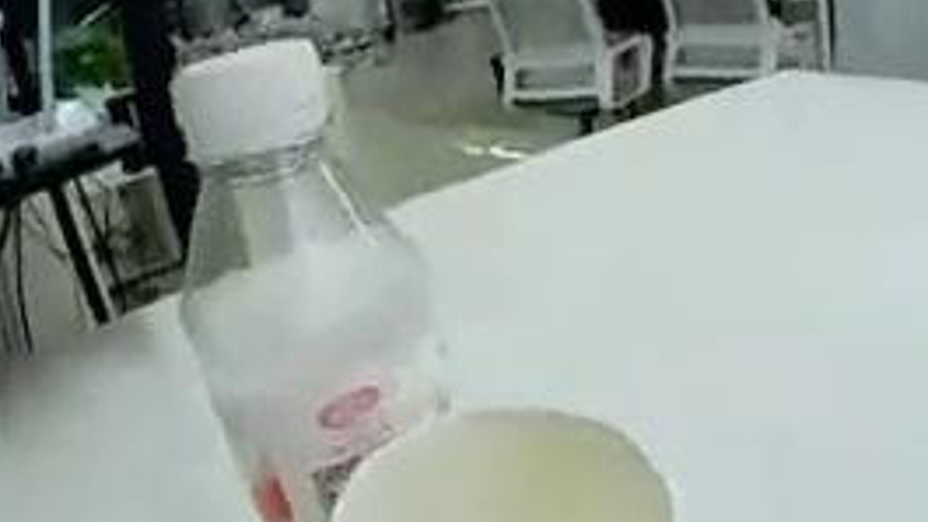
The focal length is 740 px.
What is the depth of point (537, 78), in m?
3.08
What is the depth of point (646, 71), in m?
2.95
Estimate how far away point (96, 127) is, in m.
0.40
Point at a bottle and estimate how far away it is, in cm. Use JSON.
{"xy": [309, 327], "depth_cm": 14.2}
